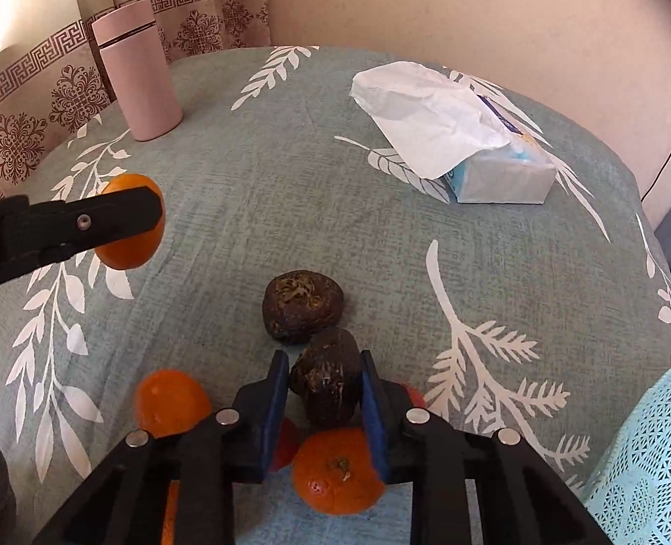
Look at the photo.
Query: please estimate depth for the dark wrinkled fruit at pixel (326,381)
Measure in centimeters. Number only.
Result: 10.3
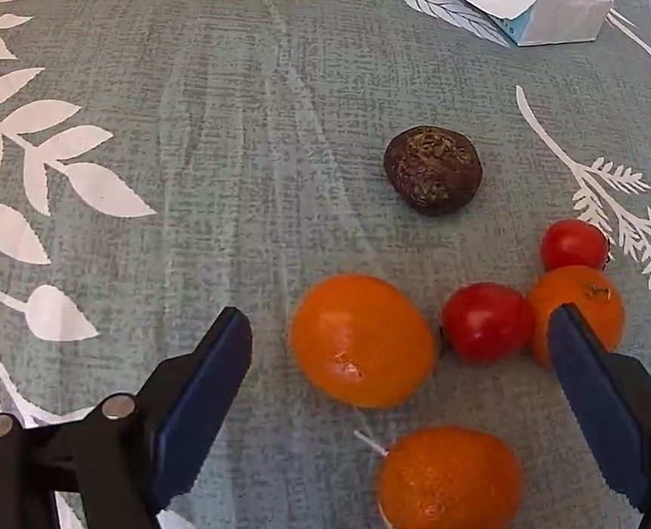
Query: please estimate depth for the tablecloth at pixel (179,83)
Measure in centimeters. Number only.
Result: 18.8
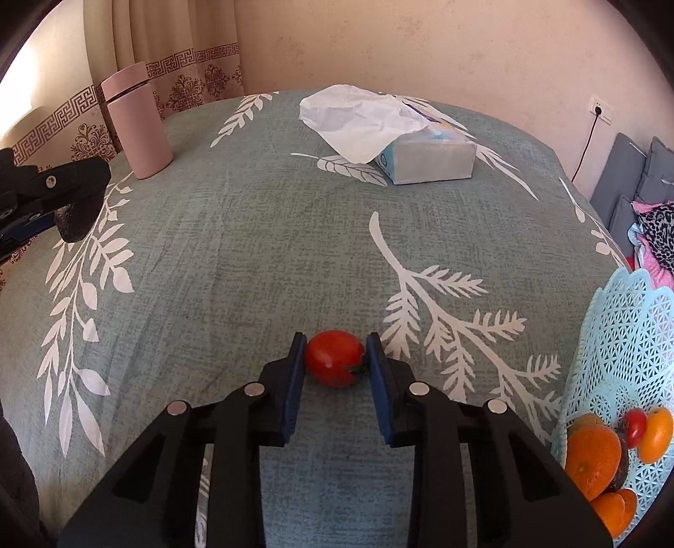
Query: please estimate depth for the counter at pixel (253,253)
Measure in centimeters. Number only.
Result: 17.0
